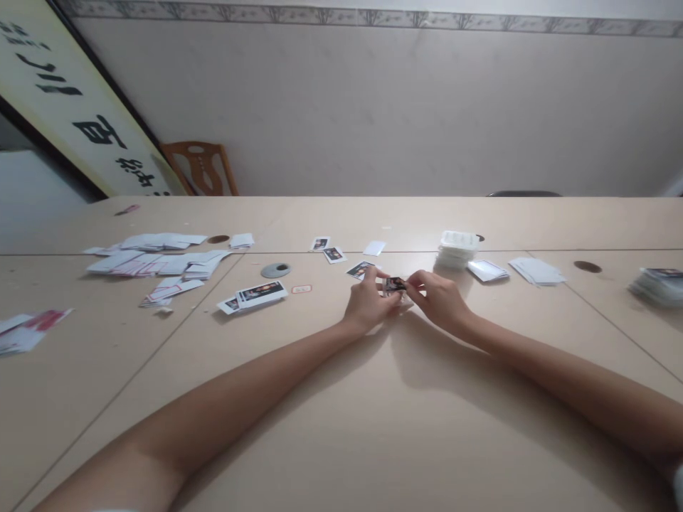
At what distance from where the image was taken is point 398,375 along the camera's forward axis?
28.6 centimetres

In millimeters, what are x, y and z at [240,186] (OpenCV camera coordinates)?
(-799, -746, 2006)

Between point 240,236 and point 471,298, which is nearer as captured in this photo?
point 471,298

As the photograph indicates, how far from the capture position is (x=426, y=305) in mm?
305

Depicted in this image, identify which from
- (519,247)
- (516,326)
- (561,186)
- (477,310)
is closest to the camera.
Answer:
(516,326)

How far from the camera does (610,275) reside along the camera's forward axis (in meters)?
0.413

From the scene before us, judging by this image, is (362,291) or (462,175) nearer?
(362,291)

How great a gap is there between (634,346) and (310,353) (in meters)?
0.476

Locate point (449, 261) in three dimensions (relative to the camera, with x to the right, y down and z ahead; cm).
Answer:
(22.9, 1.6, 44.5)

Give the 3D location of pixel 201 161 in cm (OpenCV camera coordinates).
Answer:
(-103.2, -94.9, 191.7)

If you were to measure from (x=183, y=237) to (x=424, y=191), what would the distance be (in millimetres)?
1666

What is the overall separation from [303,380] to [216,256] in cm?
44.4

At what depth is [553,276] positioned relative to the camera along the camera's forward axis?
0.420m

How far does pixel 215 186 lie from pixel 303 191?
0.706m

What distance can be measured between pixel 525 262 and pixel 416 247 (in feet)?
0.894

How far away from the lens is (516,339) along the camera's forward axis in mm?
242

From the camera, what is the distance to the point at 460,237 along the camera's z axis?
42.9 centimetres

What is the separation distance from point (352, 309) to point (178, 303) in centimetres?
33.6

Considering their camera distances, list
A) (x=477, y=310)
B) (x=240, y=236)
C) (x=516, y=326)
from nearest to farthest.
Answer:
(x=516, y=326) → (x=477, y=310) → (x=240, y=236)

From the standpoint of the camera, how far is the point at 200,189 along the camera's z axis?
2.094 metres

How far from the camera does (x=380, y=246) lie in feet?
1.889

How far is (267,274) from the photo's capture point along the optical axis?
1.725ft

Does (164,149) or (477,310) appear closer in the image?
(477,310)
